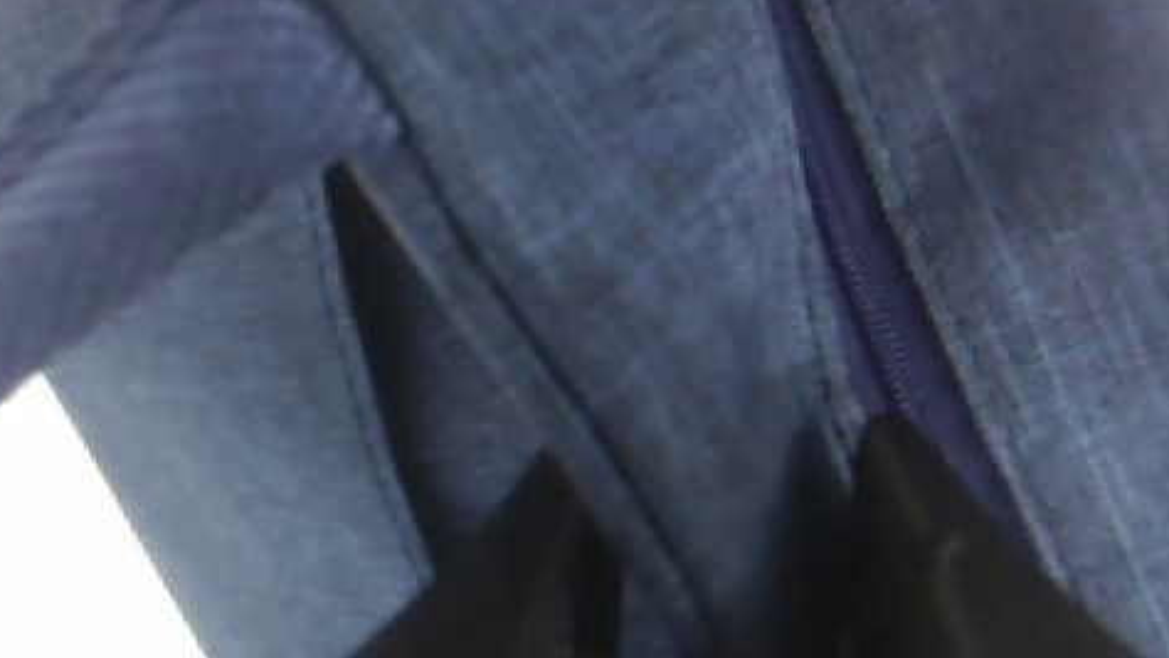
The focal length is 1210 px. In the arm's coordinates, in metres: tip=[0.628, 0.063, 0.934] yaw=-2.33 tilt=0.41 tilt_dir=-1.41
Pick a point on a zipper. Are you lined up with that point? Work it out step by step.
Zipper: at (901, 336)
Going straight down, the gripper lands at: (741, 544)
Gap right in the image: about 0.015 m
Gap up in the image: about 0.021 m
Image right, in the arm's axes = (cos(yaw), sin(yaw)) = (cos(-2.33), sin(-2.33)) = (-0.688, -0.725)
Image up, in the arm's axes = (-sin(yaw), cos(yaw)) = (0.725, -0.688)
Move = gap right * image right + gap up * image up = 0.015 * (-0.688, -0.725) + 0.021 * (0.725, -0.688) = (0.005, -0.025) m
New position = tip + move = (0.628, 0.063) + (0.005, -0.025) = (0.633, 0.038) m
Distance to move = sqrt(0.005^2 + (-0.025)^2) = 0.025 m
Lined up (within 0.02 m)? 0.025 >= 0.02, so no
